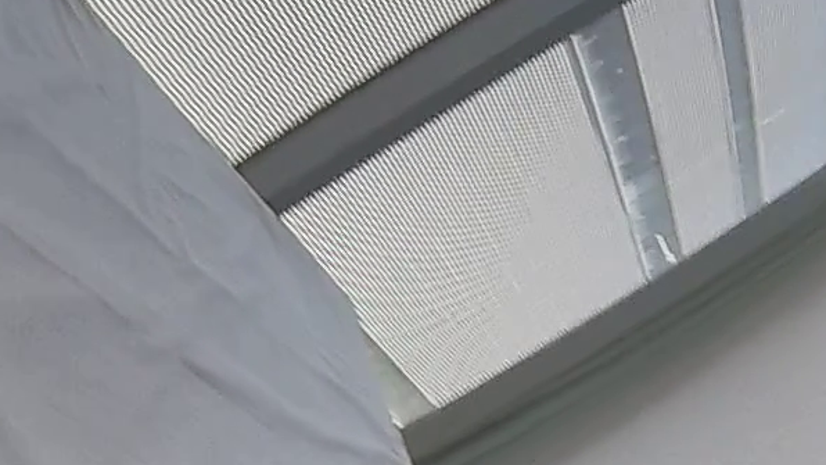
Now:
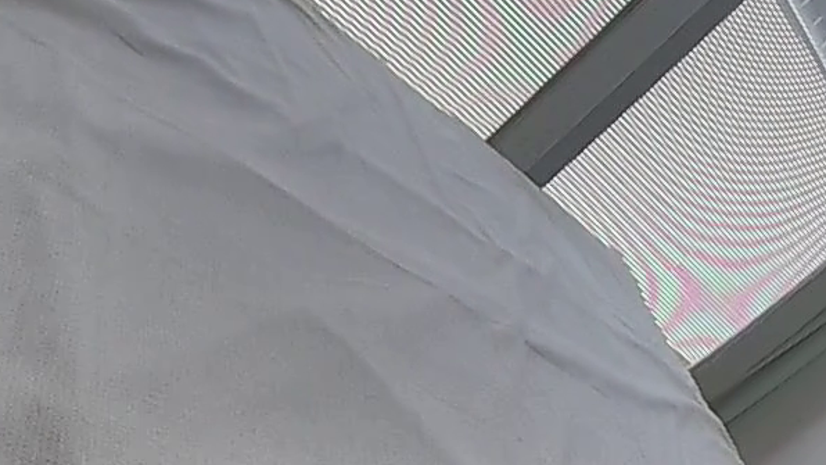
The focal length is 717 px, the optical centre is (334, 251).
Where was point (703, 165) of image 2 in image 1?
[446, 224]
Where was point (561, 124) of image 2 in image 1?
[315, 155]
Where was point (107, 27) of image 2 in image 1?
out of view
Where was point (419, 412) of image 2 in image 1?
[4, 406]
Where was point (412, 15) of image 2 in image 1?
[182, 19]
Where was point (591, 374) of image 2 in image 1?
[259, 403]
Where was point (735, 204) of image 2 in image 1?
[473, 267]
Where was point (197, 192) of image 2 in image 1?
out of view
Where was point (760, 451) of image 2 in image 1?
out of view
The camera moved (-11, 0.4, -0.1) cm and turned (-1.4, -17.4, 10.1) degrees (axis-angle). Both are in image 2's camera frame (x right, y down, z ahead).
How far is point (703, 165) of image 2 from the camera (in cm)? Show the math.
In image 1: (446, 224)
Lens distortion: too large to triangulate
Estimated depth ≈ 153.1 cm
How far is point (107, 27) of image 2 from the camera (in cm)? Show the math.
In image 1: out of view, so can't triangulate
Estimated depth ≈ 52.7 cm
